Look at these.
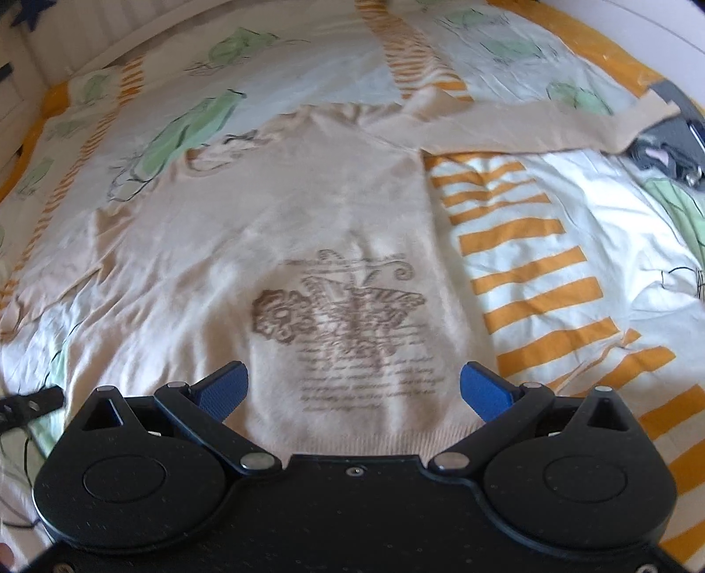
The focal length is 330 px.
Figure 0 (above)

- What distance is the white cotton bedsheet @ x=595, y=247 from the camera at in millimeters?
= 206
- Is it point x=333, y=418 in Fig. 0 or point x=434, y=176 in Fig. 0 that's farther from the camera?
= point x=434, y=176 in Fig. 0
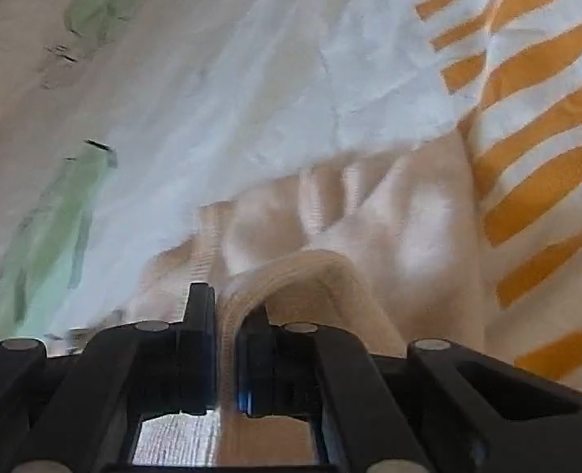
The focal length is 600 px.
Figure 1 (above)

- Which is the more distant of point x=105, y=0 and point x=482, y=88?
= point x=105, y=0
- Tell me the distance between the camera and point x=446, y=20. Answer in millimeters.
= 268
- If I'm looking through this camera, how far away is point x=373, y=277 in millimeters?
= 205
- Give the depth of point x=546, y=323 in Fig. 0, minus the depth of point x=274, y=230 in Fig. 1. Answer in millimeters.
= -74
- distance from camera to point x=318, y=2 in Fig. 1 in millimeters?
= 361
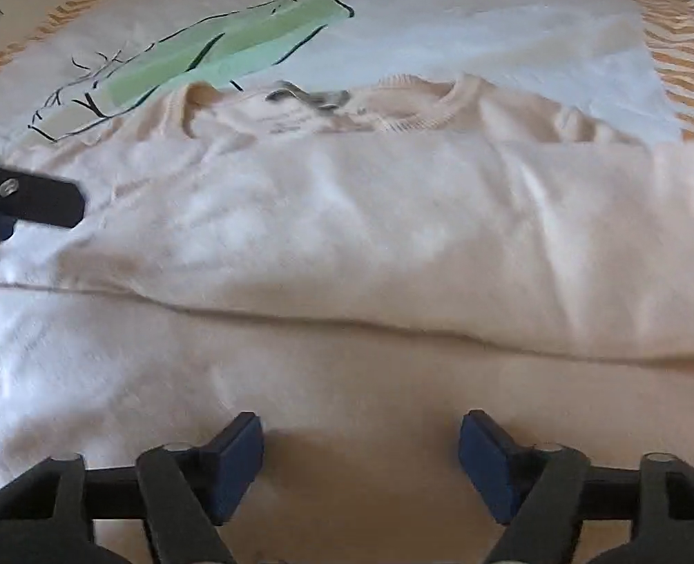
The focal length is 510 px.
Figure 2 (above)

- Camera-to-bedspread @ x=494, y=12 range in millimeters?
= 391
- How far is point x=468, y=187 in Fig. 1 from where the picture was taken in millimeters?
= 203
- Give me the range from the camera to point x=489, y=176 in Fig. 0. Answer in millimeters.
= 270
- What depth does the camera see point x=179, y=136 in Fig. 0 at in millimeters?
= 457
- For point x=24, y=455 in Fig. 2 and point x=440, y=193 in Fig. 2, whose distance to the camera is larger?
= point x=440, y=193 in Fig. 2
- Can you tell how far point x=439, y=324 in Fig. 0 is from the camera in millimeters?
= 204
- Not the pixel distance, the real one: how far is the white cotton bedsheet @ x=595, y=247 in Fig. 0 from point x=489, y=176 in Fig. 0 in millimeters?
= 115
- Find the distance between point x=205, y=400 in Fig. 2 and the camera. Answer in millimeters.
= 156
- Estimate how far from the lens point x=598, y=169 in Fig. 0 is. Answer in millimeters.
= 238
